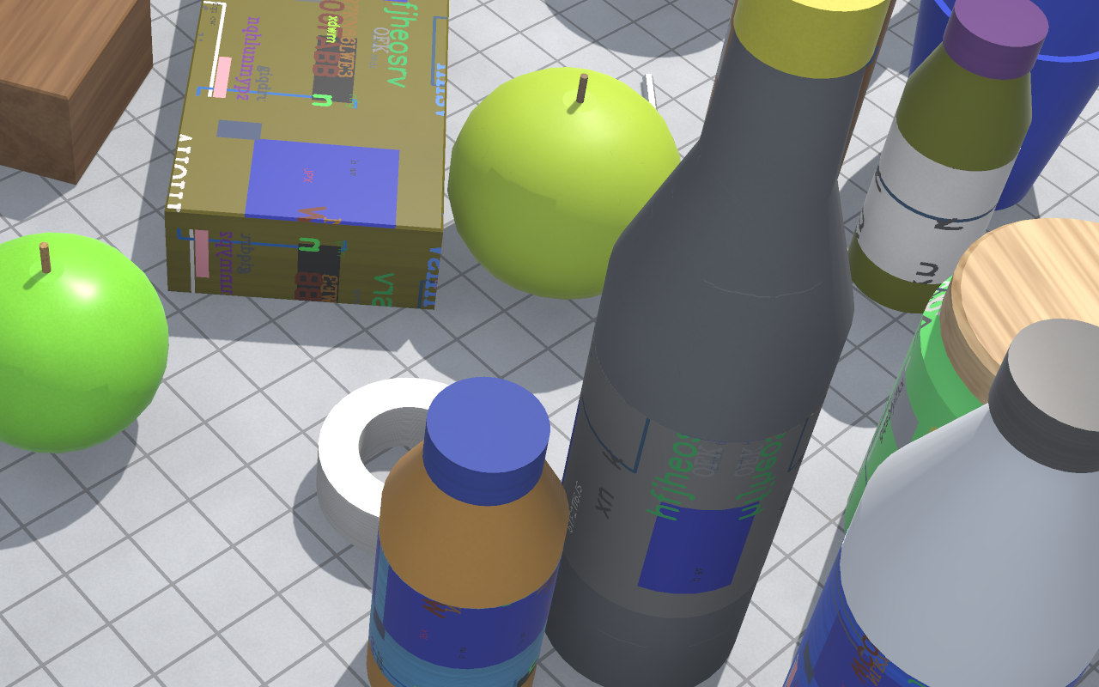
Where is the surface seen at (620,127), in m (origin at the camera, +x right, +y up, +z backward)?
(0.022, 0.069, -0.570)

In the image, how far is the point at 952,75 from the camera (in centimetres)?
56.7

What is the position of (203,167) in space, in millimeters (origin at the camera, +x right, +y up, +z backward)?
(-112, 57, -580)

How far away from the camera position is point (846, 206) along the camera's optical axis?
66.4 centimetres

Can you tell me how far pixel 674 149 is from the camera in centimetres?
58.8

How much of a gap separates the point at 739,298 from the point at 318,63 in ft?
0.876

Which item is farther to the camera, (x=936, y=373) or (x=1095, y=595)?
(x=936, y=373)

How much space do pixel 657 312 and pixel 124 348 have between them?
178 mm

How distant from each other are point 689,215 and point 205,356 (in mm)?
228

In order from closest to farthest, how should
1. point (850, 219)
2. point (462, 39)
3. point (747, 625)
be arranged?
1. point (747, 625)
2. point (850, 219)
3. point (462, 39)

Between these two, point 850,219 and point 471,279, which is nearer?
point 471,279

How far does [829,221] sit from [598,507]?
106mm

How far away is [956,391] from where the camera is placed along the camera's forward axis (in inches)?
18.77

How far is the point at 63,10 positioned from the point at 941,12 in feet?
0.994

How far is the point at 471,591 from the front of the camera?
44.2 centimetres

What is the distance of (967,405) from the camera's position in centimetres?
47.4

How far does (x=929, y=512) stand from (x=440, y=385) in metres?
0.211

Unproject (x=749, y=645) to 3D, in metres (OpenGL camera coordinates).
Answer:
(0.059, -0.089, -0.528)

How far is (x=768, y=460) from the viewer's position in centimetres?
43.8

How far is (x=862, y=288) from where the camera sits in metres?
0.633

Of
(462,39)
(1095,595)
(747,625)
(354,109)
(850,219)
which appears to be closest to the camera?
(1095,595)

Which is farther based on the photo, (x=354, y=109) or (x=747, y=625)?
(x=354, y=109)

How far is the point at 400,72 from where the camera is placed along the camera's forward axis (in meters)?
0.624
